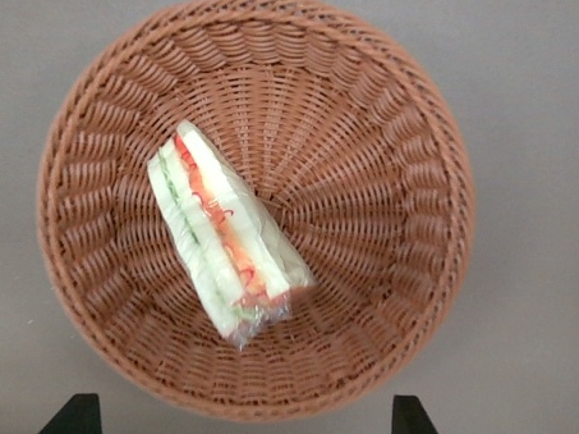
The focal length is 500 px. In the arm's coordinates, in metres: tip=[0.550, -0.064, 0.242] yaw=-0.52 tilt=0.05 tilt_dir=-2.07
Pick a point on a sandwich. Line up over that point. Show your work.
Sandwich: at (223, 231)
Going straight down, the gripper lands at: (263, 297)
Offset right in the picture ≈ -0.025 m
Offset up in the picture ≈ 0.031 m
Picture right, in the arm's axes = (cos(yaw), sin(yaw)) = (cos(-0.52), sin(-0.52)) = (0.868, -0.497)
Picture up, in the arm's axes = (-sin(yaw), cos(yaw)) = (0.497, 0.868)
Move = offset right × picture right + offset up × picture up = -0.025 × (0.868, -0.497) + 0.031 × (0.497, 0.868) = (-0.006, 0.039) m
Goal = tip + move = (0.550, -0.064) + (-0.006, 0.039) = (0.544, -0.025) m
Distance to move = √((-0.006)² + 0.039²) = 0.039 m
Lined up before moving (within 0.02 m)? 0.039 ≥ 0.02, so no
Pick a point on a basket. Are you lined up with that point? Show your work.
Basket: at (386, 97)
Going straight down, the gripper lands at: (263, 297)
Offset right in the picture ≈ 0.080 m
Offset up in the picture ≈ 0.108 m
Picture right, in the arm's axes = (cos(yaw), sin(yaw)) = (cos(-0.52), sin(-0.52)) = (0.868, -0.497)
Picture up, in the arm's axes = (-sin(yaw), cos(yaw)) = (0.497, 0.868)
Move = offset right × picture right + offset up × picture up = 0.080 × (0.868, -0.497) + 0.108 × (0.497, 0.868) = (0.123, 0.054) m
Goal = tip + move = (0.550, -0.064) + (0.123, 0.054) = (0.673, -0.010) m
Distance to move = √(0.123² + 0.054²) = 0.134 m
Lined up (within 0.02 m)? 0.134 ≥ 0.02, so no
